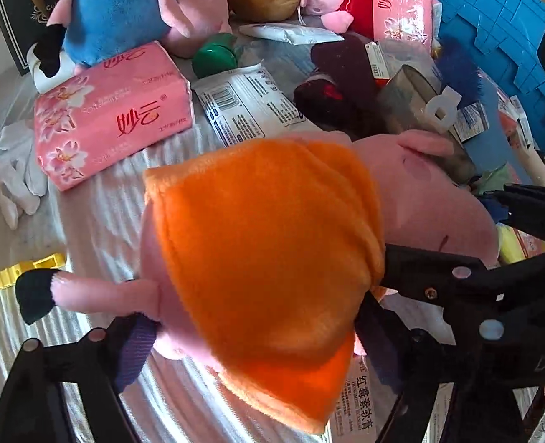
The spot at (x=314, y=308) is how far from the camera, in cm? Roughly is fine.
Roughly 8 cm
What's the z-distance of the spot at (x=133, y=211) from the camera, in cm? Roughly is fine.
Roughly 15 cm
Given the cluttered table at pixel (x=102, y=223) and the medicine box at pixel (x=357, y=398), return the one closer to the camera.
The medicine box
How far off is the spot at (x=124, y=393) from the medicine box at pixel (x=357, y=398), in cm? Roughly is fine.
Roughly 13 cm
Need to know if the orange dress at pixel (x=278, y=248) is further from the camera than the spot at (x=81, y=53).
No
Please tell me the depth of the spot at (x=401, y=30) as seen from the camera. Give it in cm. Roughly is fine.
Roughly 24 cm
